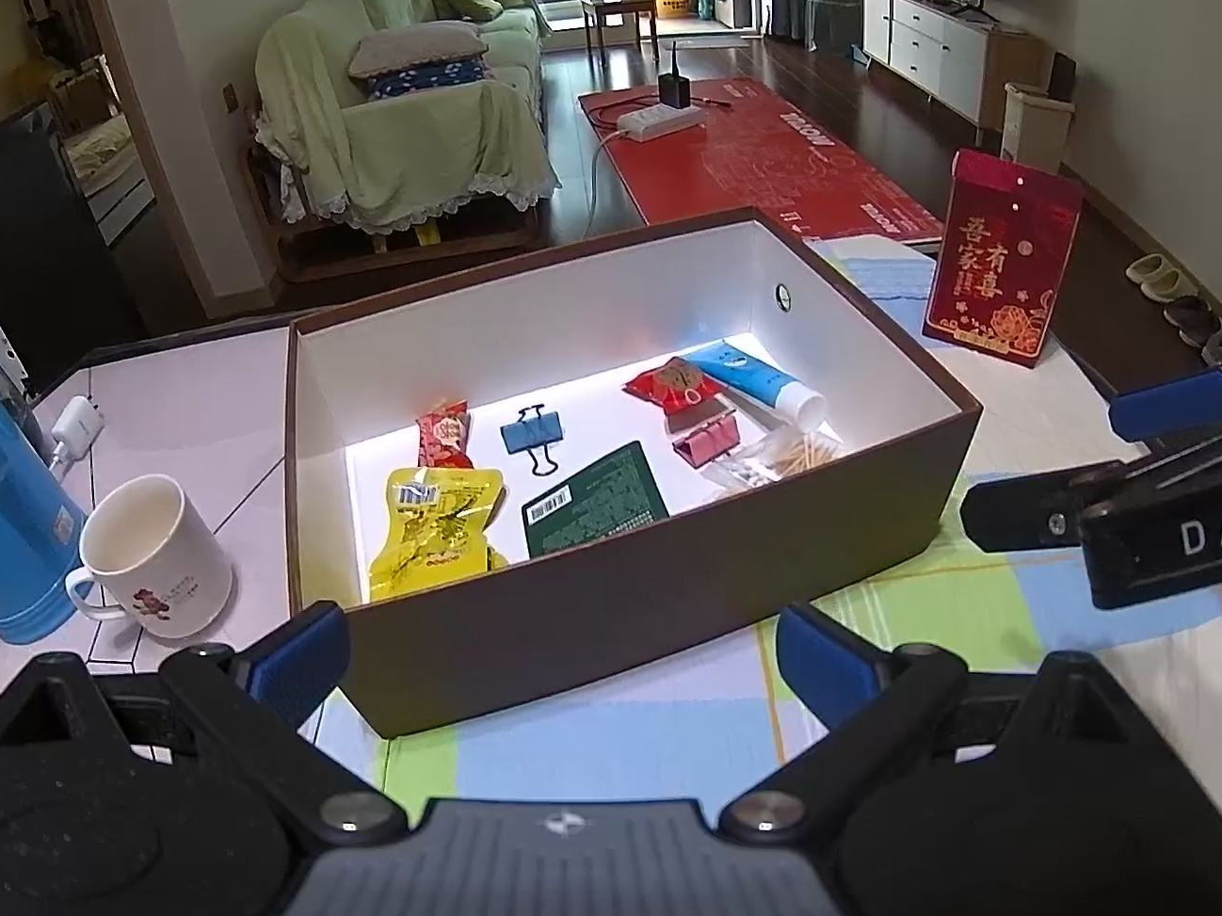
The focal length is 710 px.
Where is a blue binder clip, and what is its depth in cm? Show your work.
Pixel: (534, 437)
Edge pixels: (507, 449), (562, 435)
Size in the image = √((562 − 507)² + (449 − 435)²) = 57 px
Real size ≈ 4.0 cm
Distance = focal length × real size / size in the image = 710 × 4.0 / 57 = 49.8 cm
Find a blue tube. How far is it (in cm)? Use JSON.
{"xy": [755, 380], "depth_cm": 46.8}
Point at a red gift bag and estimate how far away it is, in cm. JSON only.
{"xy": [1004, 260], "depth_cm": 45.4}
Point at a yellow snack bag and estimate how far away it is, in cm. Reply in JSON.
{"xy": [441, 532], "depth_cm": 42.0}
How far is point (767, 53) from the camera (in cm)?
398.8
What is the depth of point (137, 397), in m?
0.615
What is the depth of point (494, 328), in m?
0.483
